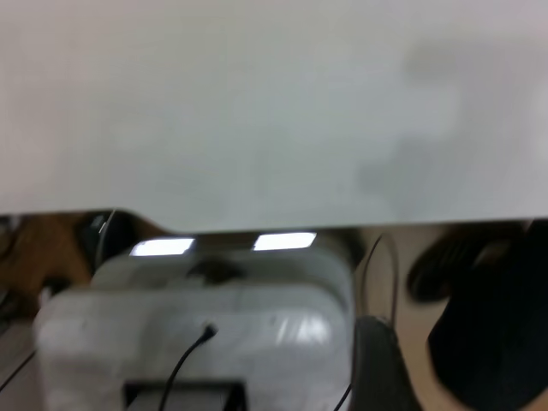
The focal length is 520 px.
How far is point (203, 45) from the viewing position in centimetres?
41.5

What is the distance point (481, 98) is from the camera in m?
0.39

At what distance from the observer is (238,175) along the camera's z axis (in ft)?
1.45

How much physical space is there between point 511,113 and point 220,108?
0.22 meters

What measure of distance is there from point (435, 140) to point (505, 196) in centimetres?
7.0

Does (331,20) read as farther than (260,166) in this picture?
No

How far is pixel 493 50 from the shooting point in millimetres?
383

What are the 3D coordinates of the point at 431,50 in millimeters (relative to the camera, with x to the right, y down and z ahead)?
(120, -119, 390)

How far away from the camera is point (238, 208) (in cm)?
44.8

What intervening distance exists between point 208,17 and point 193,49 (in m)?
0.03

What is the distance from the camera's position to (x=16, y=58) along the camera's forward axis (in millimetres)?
444

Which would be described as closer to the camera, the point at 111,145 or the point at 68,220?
the point at 111,145

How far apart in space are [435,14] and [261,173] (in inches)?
6.99

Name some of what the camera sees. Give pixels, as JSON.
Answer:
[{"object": "pale grey housing", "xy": [198, 325]}]

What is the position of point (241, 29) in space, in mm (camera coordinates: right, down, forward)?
(-22, -141, 407)

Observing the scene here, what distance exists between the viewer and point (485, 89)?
39.2 centimetres

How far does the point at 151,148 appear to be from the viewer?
446 millimetres

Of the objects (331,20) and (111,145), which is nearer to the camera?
(331,20)
